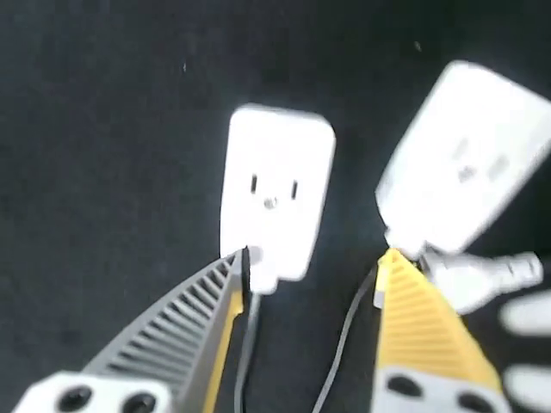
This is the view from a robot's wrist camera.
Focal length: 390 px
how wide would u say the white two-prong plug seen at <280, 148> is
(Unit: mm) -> Roughly 32 mm.
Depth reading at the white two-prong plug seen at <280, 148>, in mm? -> Looks like 118 mm.
